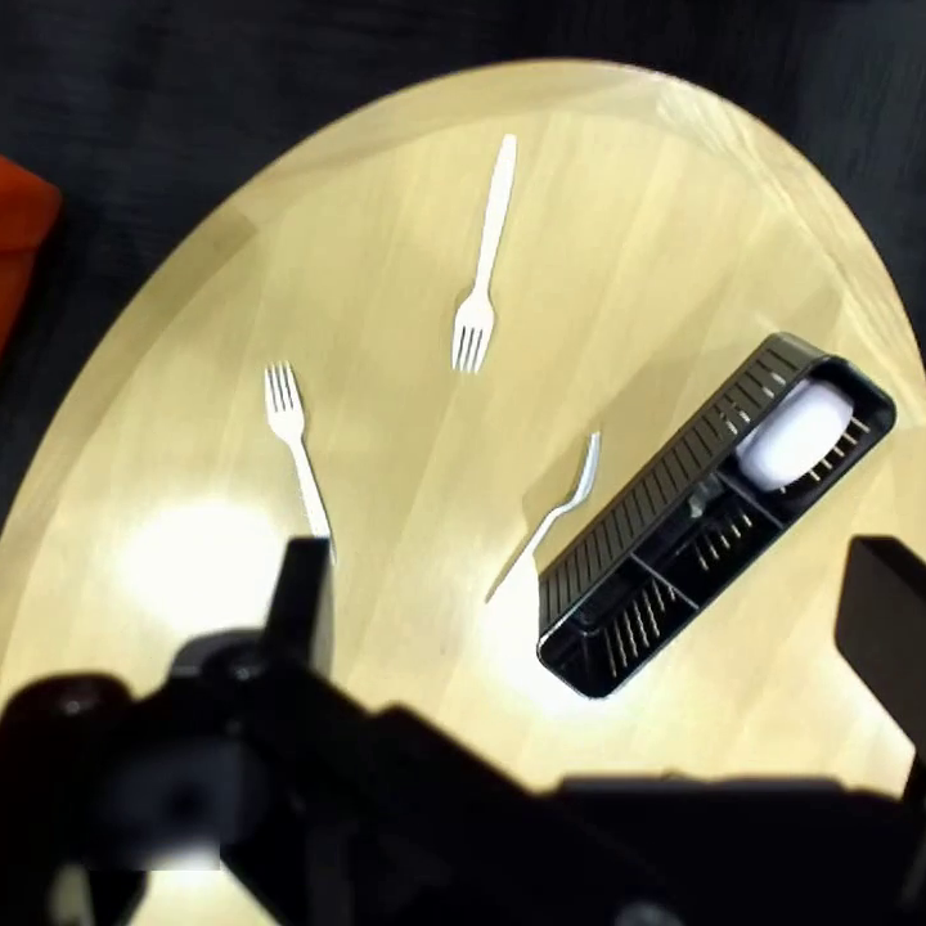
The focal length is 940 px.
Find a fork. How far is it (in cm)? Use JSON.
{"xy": [476, 317], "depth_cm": 65.2}
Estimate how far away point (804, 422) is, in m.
0.590
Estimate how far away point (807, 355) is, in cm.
58.2
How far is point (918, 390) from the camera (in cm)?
65.5
